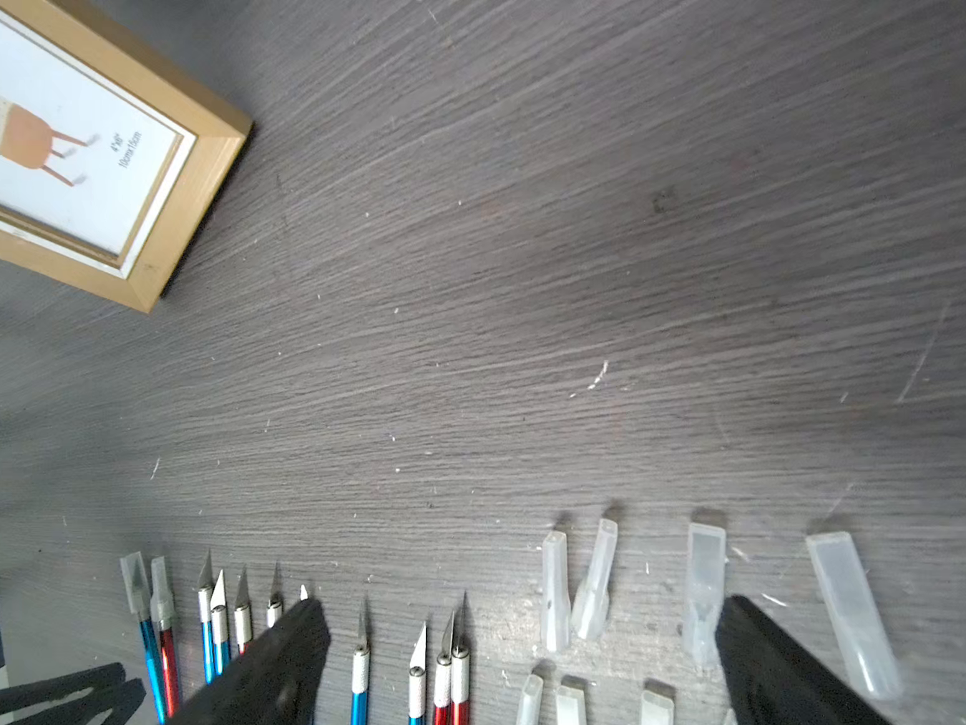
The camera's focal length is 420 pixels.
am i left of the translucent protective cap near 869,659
Yes.
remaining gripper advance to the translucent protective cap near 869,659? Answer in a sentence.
The approach-axis offset between the TCP and the translucent protective cap near 869,659 is 1.5 cm.
